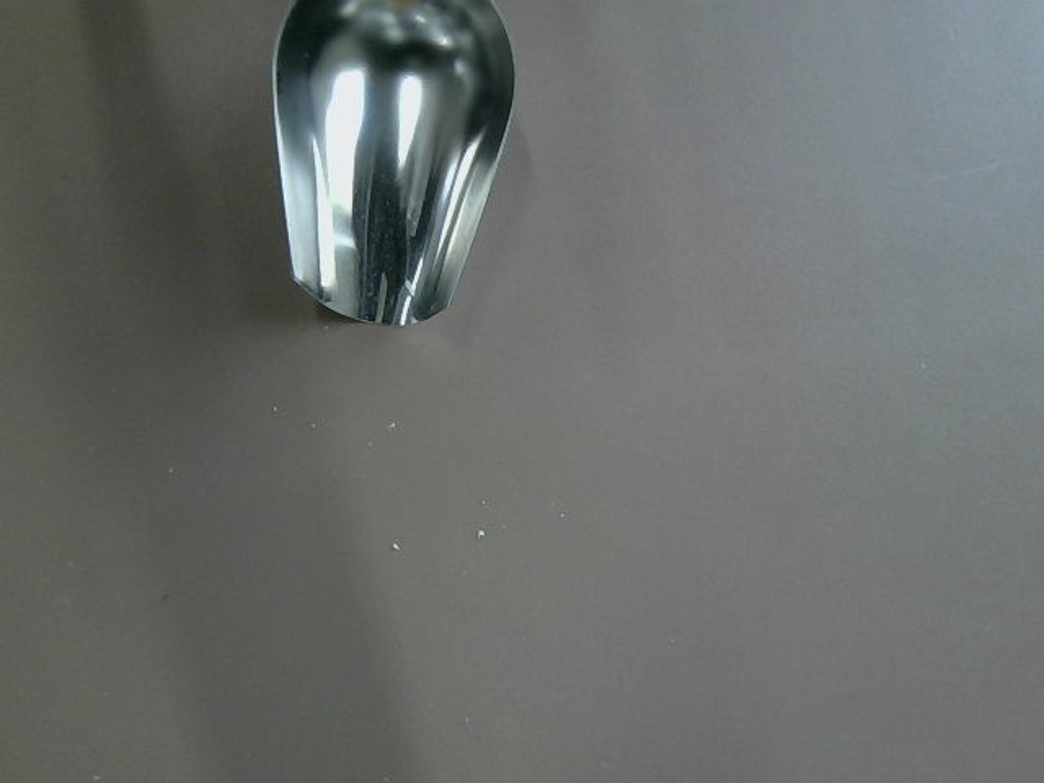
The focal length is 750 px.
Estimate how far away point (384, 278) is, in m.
0.324
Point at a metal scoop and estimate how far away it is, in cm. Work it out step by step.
Pixel: (393, 149)
Edge pixels: (278, 163), (498, 163)
Span in the image = 498 - 278 = 220 px
Real span ≈ 8.8 cm
Distance = focal length · real span / span in the image = 750 · 8.8 / 220 = 30.0 cm
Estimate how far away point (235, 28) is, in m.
0.332
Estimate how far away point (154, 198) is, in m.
0.333
